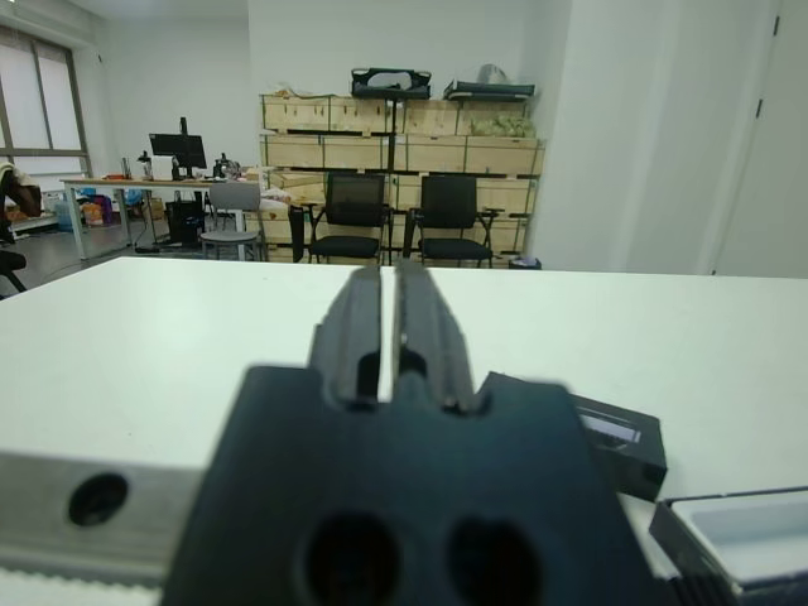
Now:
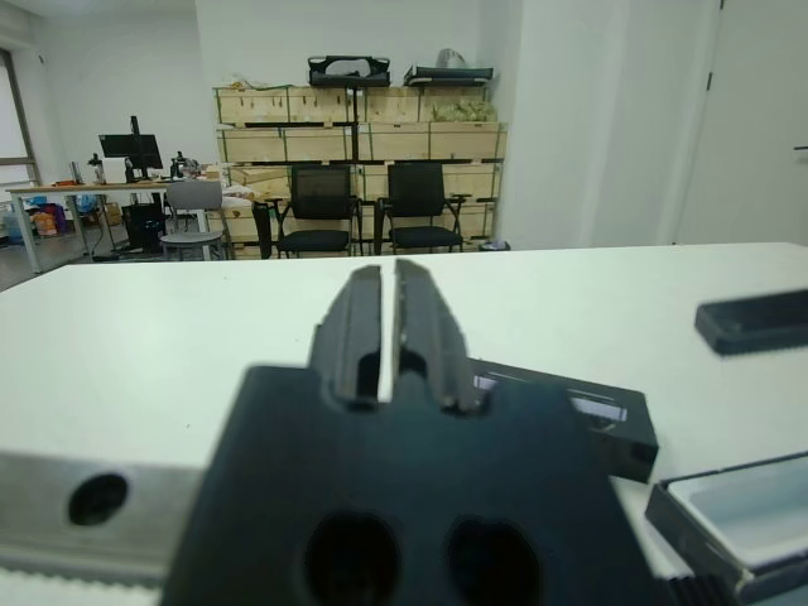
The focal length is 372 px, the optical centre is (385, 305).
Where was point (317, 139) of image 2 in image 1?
[355, 148]
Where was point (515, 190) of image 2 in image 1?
[550, 207]
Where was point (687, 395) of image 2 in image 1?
[703, 424]
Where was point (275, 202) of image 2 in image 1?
[310, 207]
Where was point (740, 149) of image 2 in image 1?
[787, 179]
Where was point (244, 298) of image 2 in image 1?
[281, 299]
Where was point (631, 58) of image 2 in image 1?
[678, 81]
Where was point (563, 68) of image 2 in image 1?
[606, 88]
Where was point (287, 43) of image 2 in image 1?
[332, 54]
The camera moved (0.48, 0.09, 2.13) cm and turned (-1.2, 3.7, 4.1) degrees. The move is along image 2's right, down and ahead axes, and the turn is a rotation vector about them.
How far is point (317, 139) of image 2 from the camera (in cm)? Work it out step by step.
Match in image 1: (355, 148)
Lens distortion: small
Without the rotation = (355, 148) rotated by (1.2, -3.7, -4.1) degrees = (319, 141)
Shift in x = 319 - 317 = 2 px, too small to triangulate
Depth by eye ≈ 258.6 cm
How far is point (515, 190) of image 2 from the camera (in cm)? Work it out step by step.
Match in image 1: (550, 207)
Lens distortion: small
Without the rotation = (550, 207) rotated by (1.2, -3.7, -4.1) degrees = (515, 191)
Shift in y = 191 - 190 = 1 px, too small to triangulate
Depth by eye ≈ 239.6 cm
